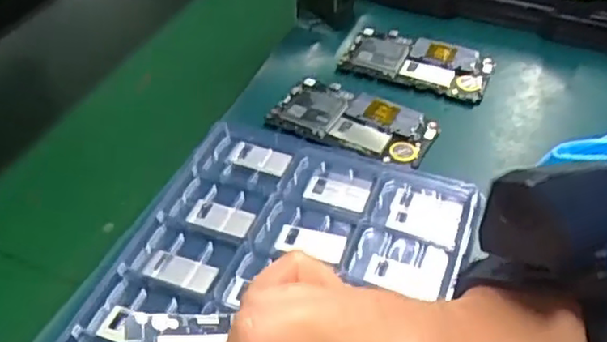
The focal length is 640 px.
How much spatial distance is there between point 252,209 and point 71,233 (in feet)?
0.433

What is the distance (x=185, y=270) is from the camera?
1.323ft

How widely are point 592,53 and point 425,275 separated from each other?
0.961 ft

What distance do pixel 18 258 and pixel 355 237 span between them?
0.229 m

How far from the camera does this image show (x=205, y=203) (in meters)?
0.441

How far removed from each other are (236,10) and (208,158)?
0.804 ft

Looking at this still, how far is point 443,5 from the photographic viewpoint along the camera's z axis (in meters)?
0.602

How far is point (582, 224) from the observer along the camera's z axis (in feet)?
0.726

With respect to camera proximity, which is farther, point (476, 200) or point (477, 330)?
point (476, 200)

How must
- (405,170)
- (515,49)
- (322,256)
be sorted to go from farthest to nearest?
(515,49), (405,170), (322,256)

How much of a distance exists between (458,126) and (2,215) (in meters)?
0.358

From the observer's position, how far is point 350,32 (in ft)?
1.918

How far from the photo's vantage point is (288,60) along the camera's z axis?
55.9 cm

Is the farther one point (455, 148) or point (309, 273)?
point (455, 148)

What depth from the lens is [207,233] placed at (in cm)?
42.5

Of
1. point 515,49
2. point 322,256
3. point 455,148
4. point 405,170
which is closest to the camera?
point 322,256

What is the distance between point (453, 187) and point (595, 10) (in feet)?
0.804

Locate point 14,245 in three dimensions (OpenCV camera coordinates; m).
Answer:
(-0.200, 0.051, 0.443)

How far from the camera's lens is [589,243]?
0.222m

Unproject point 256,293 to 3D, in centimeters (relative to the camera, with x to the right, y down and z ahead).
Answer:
(-1.5, 3.9, 20.6)

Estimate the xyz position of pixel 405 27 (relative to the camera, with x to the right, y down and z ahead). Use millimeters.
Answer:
(94, -132, 592)

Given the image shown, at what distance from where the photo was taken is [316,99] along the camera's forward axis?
0.519 m
